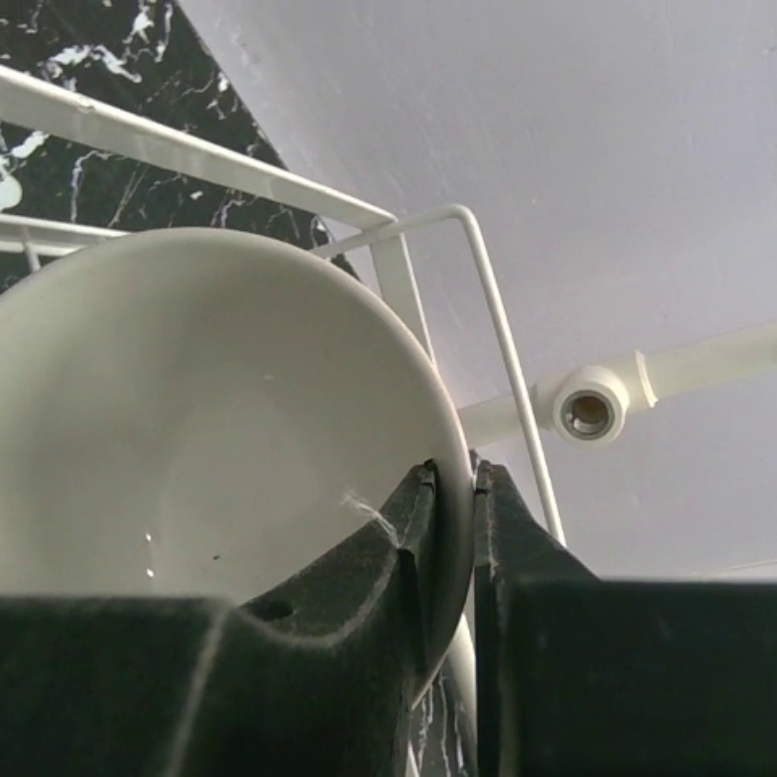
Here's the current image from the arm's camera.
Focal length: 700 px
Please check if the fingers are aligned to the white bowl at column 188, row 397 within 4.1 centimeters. No.
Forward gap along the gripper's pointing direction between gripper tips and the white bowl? Around 2.0 centimeters.
